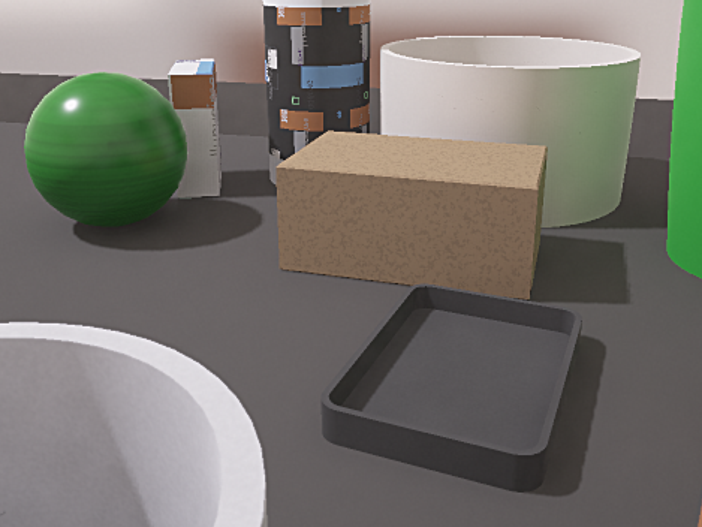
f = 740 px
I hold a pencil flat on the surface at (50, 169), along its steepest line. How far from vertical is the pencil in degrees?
0°.
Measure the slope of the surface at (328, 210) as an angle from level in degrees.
90°.
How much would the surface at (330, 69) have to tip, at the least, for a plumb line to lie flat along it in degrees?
0°.
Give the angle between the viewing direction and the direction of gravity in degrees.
67°.
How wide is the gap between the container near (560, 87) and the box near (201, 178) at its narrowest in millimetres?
80 mm.
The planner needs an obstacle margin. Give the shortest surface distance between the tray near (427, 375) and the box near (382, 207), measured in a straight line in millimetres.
17 mm.
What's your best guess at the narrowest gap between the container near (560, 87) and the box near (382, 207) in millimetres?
12 mm.
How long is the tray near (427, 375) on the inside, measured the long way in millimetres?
74 mm.
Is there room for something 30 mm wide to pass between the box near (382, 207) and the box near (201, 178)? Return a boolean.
True
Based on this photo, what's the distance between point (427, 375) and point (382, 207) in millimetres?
72 mm.
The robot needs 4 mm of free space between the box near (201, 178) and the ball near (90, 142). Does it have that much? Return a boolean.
True
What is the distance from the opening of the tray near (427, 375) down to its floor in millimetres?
8 mm.
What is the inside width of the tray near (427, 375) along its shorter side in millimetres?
52 mm.
